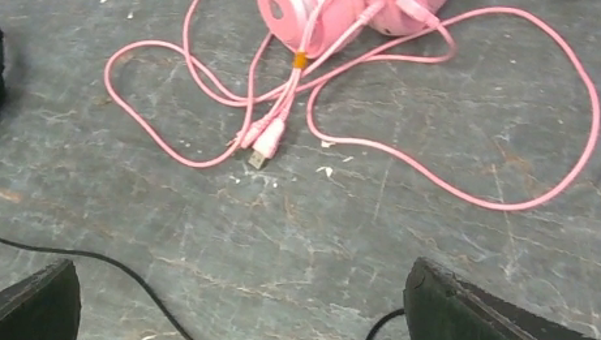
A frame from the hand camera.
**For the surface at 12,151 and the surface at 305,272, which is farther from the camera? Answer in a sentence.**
The surface at 12,151 sits farther back.

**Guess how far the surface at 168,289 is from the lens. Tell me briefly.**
Approximately 41.0 centimetres.

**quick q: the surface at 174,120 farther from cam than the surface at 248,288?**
Yes.

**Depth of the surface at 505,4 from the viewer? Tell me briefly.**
Maybe 48.3 centimetres.

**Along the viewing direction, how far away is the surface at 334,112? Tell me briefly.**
Maybe 46.1 centimetres.

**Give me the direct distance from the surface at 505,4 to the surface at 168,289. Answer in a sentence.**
It's about 35.3 centimetres.

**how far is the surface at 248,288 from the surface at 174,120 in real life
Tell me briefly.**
About 17.4 centimetres.

